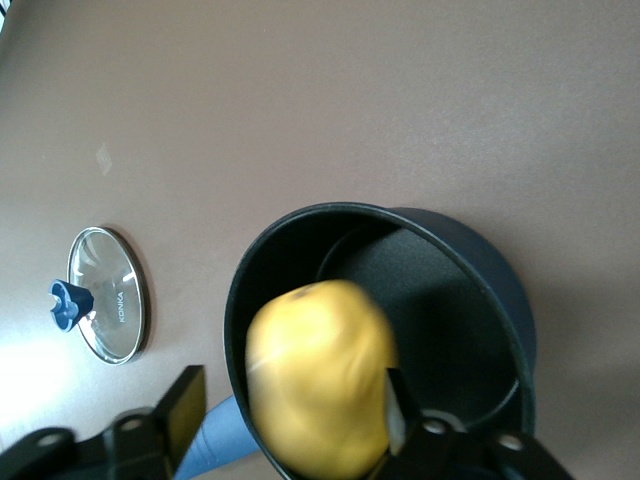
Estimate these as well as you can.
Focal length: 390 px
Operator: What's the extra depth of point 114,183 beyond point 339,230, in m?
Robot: 0.19 m
